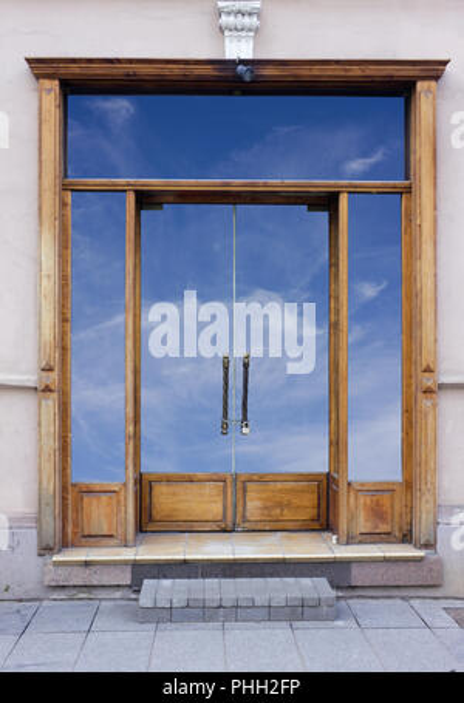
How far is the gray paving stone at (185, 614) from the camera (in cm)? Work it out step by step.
Endpoints: (169, 614), (206, 614)
True size ≈ 24.7 cm
Apparent size = 206 - 169 = 37 px
Focal length ≈ 600 px
Depth = focal length × true size / apparent size = 600 × 24.7 / 37 = 400.5 cm
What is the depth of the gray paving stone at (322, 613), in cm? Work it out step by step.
Endpoints: (303, 614), (337, 613)
True size ≈ 22.5 cm
Apparent size = √((337 - 303)² + (614 - 613)²) = 34 px
Depth = focal length × true size / apparent size = 600 × 22.5 / 34 = 397.1 cm
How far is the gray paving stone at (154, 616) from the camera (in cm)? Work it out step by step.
Endpoints: (137, 614), (171, 616)
True size ≈ 23.2 cm
Apparent size = √((171 - 137)² + (616 - 614)²) = 34 px
Depth = focal length × true size / apparent size = 600 × 23.2 / 34 = 409.4 cm
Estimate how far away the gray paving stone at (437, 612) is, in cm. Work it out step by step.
Endpoints: (410, 604), (463, 604)
True size ≈ 37.5 cm
Apparent size = 463 - 410 = 53 px
Depth = focal length × true size / apparent size = 600 × 37.5 / 53 = 424.5 cm
